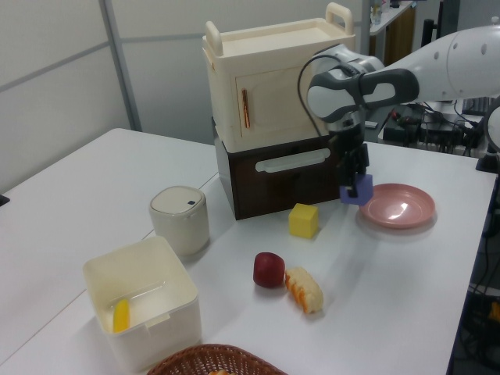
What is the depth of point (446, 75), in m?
0.75
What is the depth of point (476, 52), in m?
0.70
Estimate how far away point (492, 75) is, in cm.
69.6
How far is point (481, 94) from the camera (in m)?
0.74
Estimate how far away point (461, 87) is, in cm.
74.5
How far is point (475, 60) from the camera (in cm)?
70.6
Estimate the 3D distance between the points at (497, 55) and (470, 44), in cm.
4.7
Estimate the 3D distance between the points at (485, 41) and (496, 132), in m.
0.15
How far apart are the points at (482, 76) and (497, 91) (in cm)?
3.5
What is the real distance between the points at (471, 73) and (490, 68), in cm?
2.9
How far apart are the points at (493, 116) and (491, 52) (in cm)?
10.5
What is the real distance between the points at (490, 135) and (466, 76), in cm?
11.2
